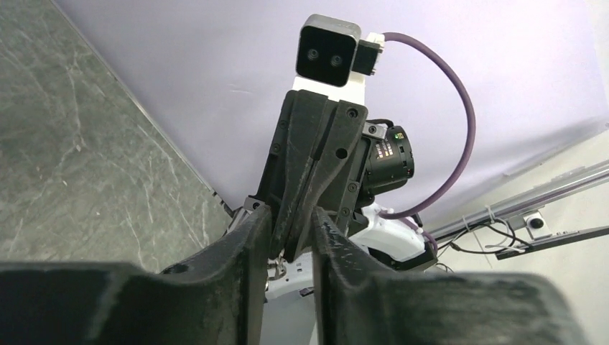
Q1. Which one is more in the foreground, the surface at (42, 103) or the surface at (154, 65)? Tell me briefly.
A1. It looks like the surface at (42, 103) is nearer.

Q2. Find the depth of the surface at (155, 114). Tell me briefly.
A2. Around 76.2 cm.

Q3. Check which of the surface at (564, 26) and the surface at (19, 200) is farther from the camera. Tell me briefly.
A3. The surface at (564, 26) is the farther one.

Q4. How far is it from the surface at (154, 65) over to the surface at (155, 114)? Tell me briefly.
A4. Straight line: 11.7 cm.

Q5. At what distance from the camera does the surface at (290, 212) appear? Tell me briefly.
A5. Close to 16.7 cm.

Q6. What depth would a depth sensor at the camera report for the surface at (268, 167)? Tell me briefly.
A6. Its depth is about 23.6 cm.

